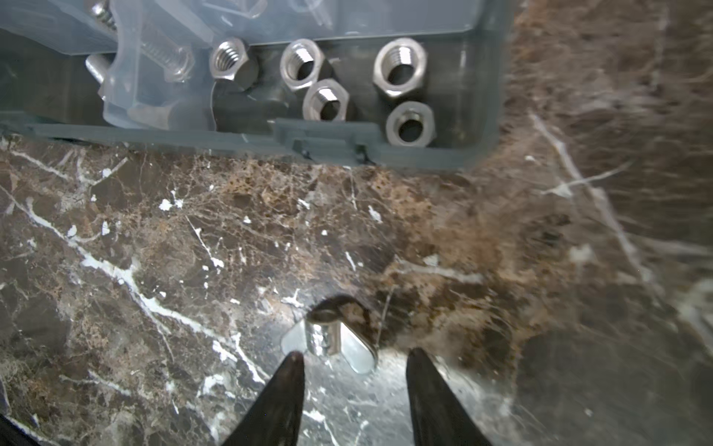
If you cut the picture in two and binned the half without the part of the grey plastic organizer box near (152, 135), which half, right or left, did you bin? Right
Suppose two grippers wait at opposite side edges of the image. Which one, right or left, has the longer reach to the grey plastic organizer box near (152, 135)? Right
